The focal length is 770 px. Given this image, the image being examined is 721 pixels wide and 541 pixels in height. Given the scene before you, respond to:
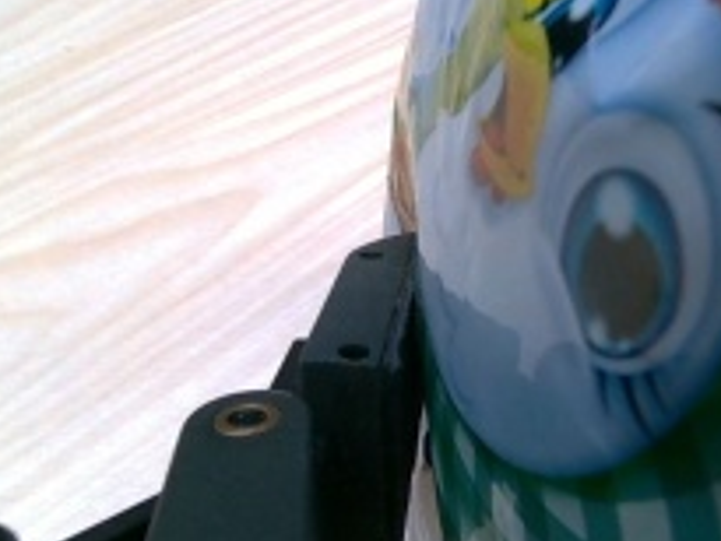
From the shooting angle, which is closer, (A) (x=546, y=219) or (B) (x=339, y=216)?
(A) (x=546, y=219)

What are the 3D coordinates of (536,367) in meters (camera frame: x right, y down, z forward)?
(0.016, 0.009, 0.069)

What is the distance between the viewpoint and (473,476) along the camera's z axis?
0.082 metres

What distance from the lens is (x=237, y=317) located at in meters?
0.191

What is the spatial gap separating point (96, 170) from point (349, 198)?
70 millimetres

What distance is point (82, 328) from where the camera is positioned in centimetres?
19.3

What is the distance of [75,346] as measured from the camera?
0.190 metres

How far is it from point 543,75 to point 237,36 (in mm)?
209

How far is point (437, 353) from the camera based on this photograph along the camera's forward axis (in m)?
0.089

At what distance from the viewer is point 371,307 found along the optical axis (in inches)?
3.85

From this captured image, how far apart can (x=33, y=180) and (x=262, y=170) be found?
0.198ft

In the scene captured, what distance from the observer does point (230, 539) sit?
66 mm

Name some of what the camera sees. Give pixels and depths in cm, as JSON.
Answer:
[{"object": "printed cartoon bird", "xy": [638, 233], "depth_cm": 5.7}]

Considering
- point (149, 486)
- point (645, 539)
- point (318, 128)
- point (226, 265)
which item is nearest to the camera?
point (645, 539)

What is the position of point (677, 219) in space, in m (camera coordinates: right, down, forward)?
(0.023, -0.004, 0.053)

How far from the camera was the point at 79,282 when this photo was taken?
0.662 feet

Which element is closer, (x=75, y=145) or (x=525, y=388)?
(x=525, y=388)
